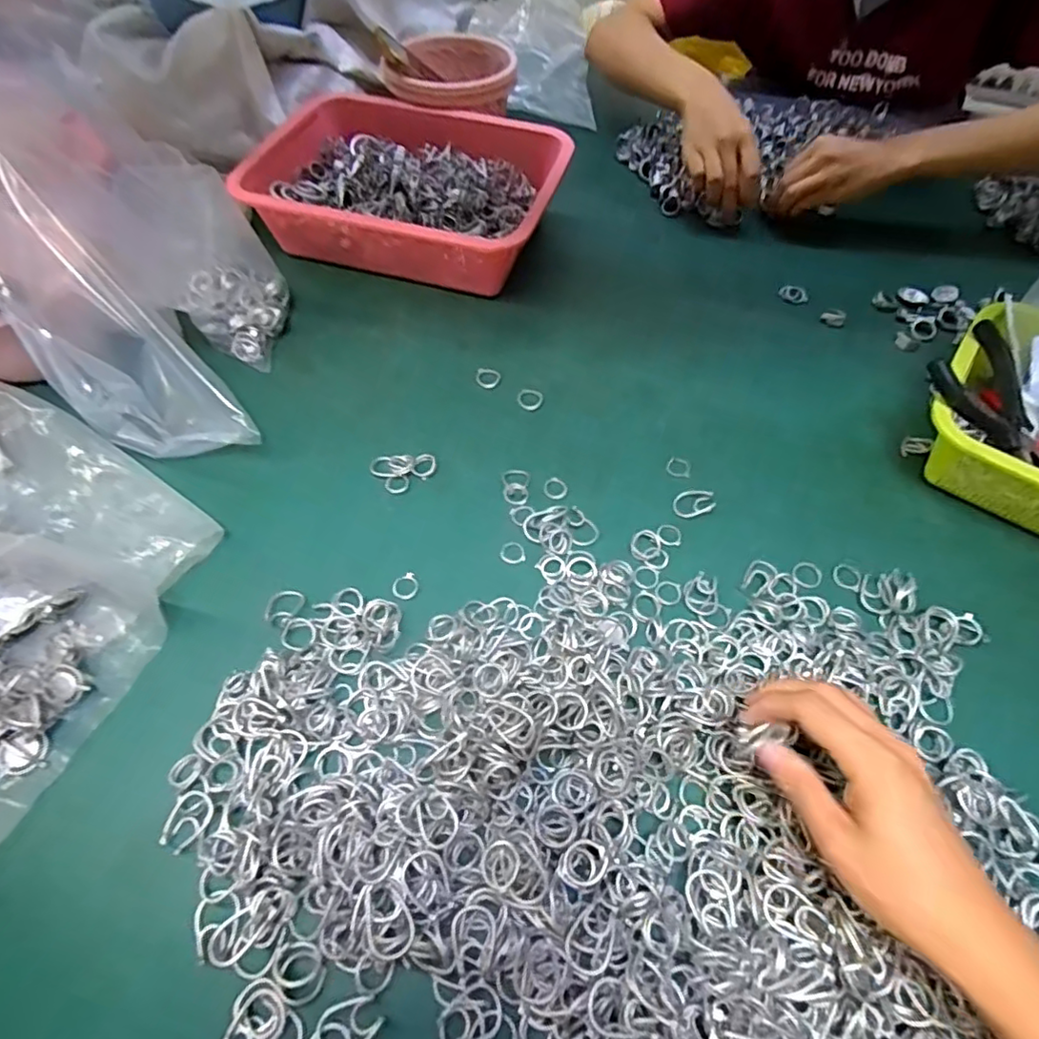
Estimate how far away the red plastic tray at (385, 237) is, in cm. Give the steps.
Endpoints: (237, 165), (535, 230)
Actual span ≈ 32.0 cm
Span in pixels = √((535 − 237)² + (230 − 165)²) = 305 px
Focal length ≈ 610 px
Depth = focal length × actual span ÷ span in pixels = 610 × 32.0 ÷ 305 = 64.0 cm
